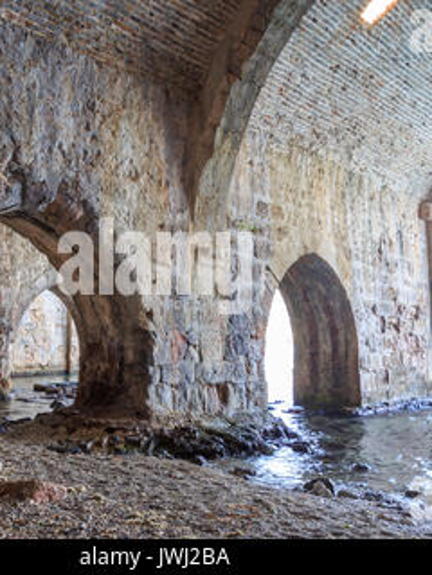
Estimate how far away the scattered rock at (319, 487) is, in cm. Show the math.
Opposite edges: (303, 486), (335, 492)
Actual size ≈ 19.7 cm
Apparent size = √((335 − 303)² + (492 − 486)²) = 33 px
Focal length ≈ 580 px
Depth = focal length × actual size / apparent size = 580 × 19.7 / 33 = 346.2 cm
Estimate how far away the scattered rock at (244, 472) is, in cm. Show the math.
Opposite edges: (232, 468), (254, 475)
Actual size ≈ 16.1 cm
Apparent size = √((254 − 232)² + (475 − 468)²) = 23 px
Depth = focal length × actual size / apparent size = 580 × 16.1 / 23 = 406.0 cm
